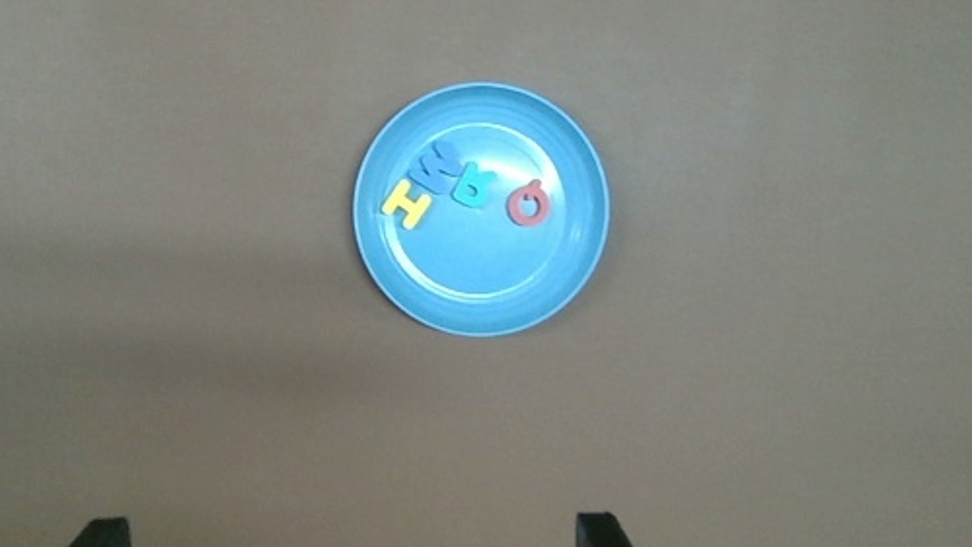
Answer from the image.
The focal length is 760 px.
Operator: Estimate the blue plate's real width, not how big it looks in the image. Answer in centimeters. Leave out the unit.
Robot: 19.8
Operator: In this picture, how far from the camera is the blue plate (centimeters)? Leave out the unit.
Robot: 60.2
